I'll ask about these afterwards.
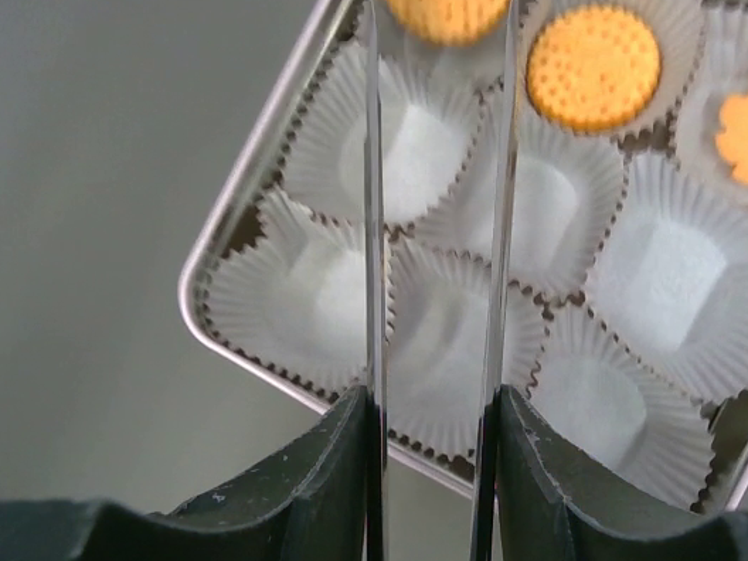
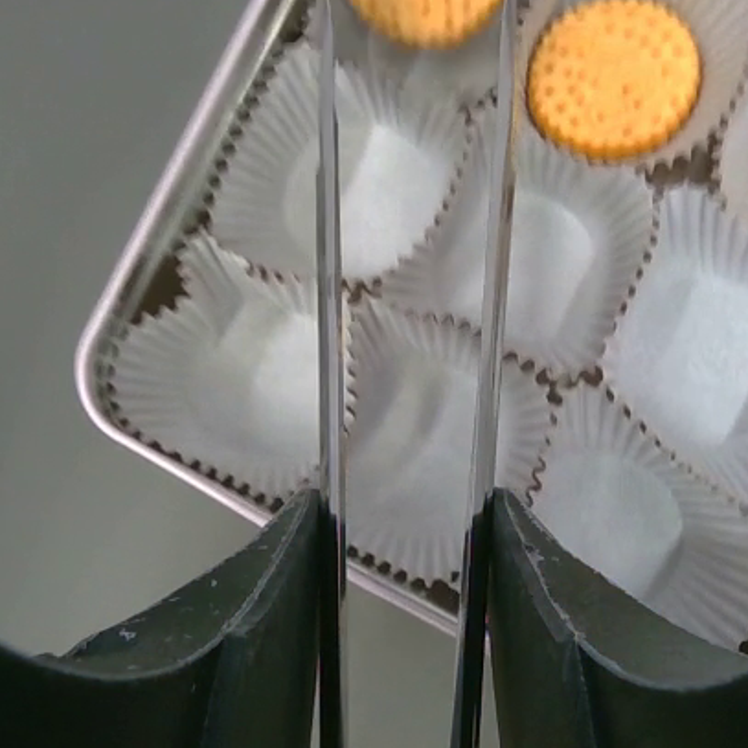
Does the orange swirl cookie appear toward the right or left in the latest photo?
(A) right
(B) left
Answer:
A
